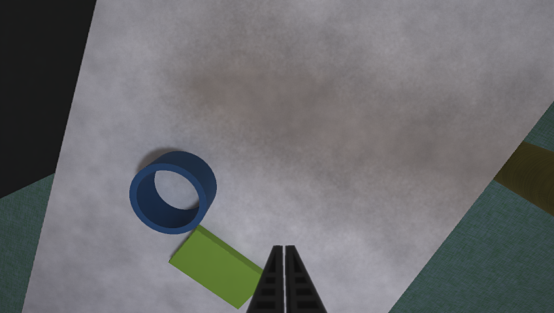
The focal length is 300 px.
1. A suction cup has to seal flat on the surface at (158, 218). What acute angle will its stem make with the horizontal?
around 0 deg
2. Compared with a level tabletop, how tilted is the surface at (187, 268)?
around 0 deg
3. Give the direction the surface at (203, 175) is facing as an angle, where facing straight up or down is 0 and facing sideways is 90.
around 90 deg
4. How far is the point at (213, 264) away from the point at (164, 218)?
around 97 mm
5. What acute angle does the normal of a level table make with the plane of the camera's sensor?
around 72 deg
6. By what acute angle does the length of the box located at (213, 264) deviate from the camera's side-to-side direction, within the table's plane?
around 39 deg
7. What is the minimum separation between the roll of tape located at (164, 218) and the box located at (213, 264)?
around 16 mm
